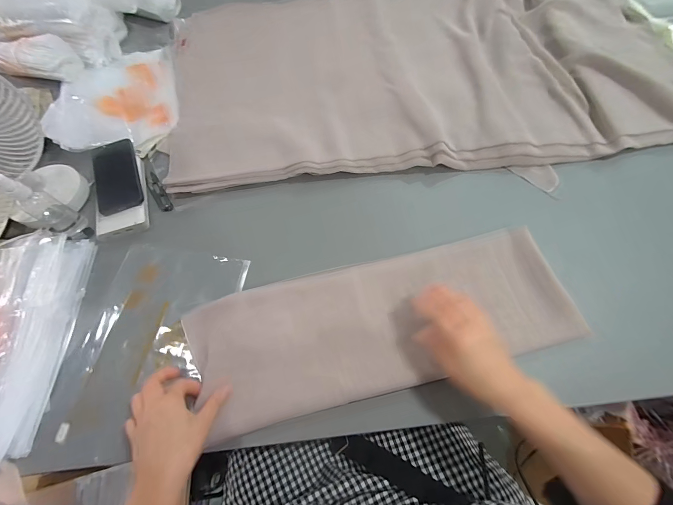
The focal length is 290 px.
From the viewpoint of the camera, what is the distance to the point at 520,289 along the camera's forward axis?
0.440 metres

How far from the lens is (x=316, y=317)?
16.96 inches

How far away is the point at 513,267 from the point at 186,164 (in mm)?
593

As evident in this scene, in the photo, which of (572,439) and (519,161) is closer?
(572,439)

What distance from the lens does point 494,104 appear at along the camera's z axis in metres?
0.555

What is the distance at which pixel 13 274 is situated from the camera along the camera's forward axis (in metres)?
0.454

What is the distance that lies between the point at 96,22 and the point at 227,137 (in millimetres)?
459

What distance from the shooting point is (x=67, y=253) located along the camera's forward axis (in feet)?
1.508

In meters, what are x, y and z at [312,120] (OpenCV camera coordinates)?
(-0.045, -0.249, 0.550)

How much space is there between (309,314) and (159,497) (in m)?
0.247

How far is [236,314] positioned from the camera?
0.439 meters

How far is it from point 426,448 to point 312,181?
1.504 ft

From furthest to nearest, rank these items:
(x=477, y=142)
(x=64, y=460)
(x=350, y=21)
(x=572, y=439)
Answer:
(x=350, y=21)
(x=477, y=142)
(x=64, y=460)
(x=572, y=439)

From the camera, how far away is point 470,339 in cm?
34.7

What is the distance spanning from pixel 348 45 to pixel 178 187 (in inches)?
19.00

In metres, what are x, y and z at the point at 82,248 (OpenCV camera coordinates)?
(-0.415, -0.007, 0.477)

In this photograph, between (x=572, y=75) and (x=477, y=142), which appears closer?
(x=477, y=142)

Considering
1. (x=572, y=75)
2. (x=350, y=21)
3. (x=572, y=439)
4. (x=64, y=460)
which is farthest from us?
(x=350, y=21)

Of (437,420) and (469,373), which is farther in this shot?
(437,420)

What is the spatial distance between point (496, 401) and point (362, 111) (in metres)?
0.506

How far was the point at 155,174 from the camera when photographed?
54.9 cm

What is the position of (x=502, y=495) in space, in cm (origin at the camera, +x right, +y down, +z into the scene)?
(22.3, 32.6, 39.2)

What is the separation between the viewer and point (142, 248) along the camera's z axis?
18.98 inches
